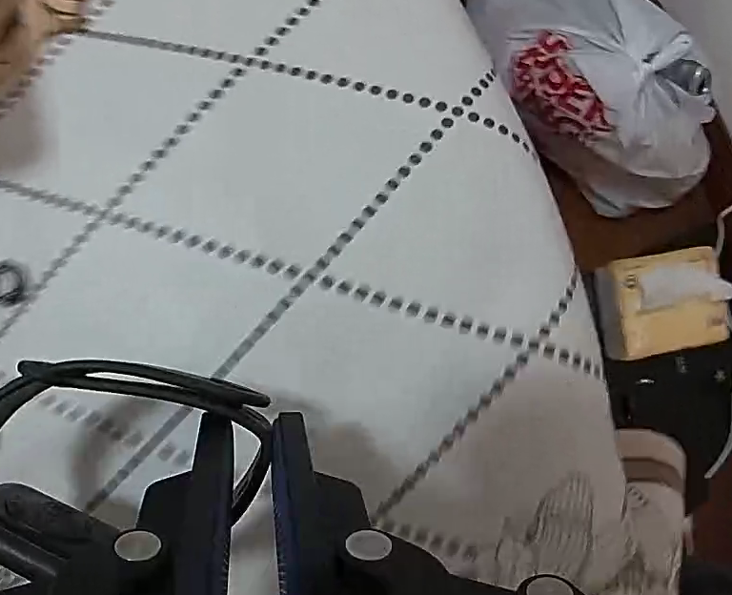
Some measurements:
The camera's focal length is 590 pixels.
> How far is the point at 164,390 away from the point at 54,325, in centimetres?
Best guess: 4.9 cm.
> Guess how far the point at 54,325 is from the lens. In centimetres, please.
Close to 15.3 cm.
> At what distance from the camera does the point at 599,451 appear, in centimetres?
Depth: 15.5 cm.
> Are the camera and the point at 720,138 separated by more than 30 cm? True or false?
true
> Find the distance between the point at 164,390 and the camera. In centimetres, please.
I'd say 13.2 cm.
